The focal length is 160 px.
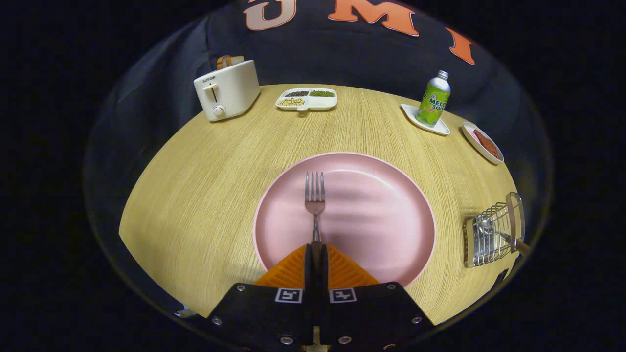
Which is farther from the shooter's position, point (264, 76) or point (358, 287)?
point (264, 76)

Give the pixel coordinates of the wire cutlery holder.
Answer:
(491, 234)

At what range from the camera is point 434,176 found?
0.737 feet

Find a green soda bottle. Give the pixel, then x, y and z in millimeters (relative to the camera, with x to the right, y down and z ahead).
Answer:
(433, 100), at (278, -224, 250)

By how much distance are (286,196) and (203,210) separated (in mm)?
130

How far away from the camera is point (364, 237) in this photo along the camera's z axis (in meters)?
0.166

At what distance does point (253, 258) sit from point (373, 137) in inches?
11.94

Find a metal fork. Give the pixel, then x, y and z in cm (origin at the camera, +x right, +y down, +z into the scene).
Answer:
(315, 197), at (-0.1, 2.0, 19.4)

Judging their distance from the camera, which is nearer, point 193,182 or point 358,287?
point 358,287

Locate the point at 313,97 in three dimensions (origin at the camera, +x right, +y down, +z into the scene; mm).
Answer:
(-7, -261, 368)

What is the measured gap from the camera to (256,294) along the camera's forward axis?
0.058m

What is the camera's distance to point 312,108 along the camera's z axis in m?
0.339

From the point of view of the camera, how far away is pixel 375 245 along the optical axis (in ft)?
0.520

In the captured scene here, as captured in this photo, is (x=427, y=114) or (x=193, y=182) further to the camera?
(x=427, y=114)

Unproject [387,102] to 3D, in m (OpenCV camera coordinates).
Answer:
(0.225, -0.292, 0.410)

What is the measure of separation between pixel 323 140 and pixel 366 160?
102 mm

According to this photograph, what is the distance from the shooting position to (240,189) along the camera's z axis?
21.2 centimetres

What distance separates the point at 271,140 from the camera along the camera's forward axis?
0.921 feet

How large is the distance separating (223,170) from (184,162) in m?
0.129

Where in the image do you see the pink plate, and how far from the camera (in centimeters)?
(381, 215), 18.1 centimeters

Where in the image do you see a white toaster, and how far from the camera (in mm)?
[227, 90], 261 mm

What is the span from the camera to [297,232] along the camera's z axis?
0.169 meters
